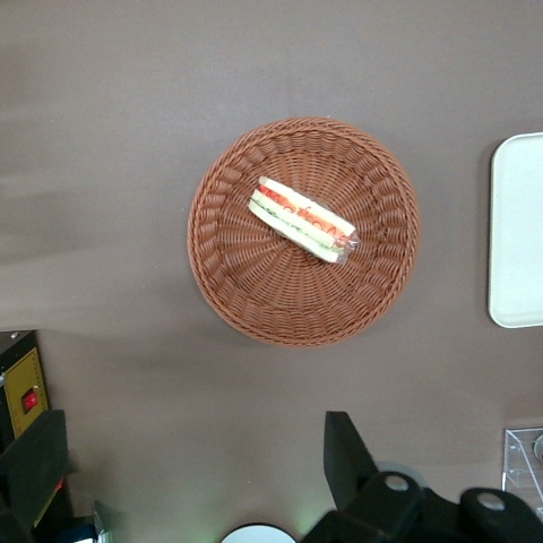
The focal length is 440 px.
If the tray at (541, 170) were shoved to the right across the picture, would it head toward the edge or the middle? Answer: The edge
To blur out the tray at (541, 170) for privacy, which half of the image can stay sharp, left or right? Answer: Left
